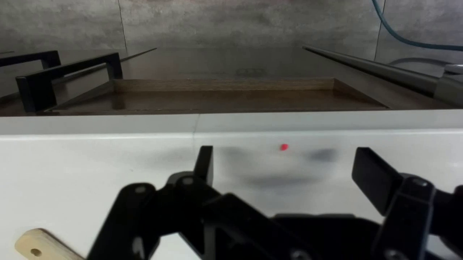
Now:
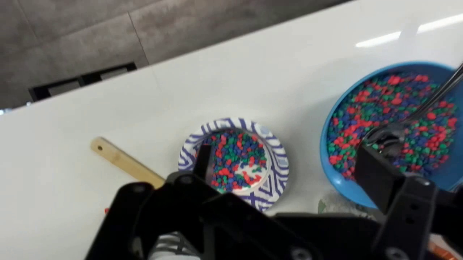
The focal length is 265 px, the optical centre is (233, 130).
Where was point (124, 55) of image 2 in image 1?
[95, 22]
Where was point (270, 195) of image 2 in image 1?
out of view
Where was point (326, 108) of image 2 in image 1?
out of view
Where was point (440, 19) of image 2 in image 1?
out of view
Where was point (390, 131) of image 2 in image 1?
out of view
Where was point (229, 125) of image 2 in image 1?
out of view
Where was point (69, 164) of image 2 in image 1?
out of view
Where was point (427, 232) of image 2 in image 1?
on the gripper
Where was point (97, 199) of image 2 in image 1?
out of view
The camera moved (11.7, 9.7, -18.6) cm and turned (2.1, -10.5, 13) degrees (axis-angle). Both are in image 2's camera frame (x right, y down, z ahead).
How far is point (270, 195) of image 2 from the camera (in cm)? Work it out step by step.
Match in image 1: out of view, so can't triangulate
Depth by eye ≈ 37.3 cm
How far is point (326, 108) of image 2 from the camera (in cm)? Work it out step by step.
Match in image 1: out of view, so can't triangulate
Depth by eye ≈ 35.5 cm
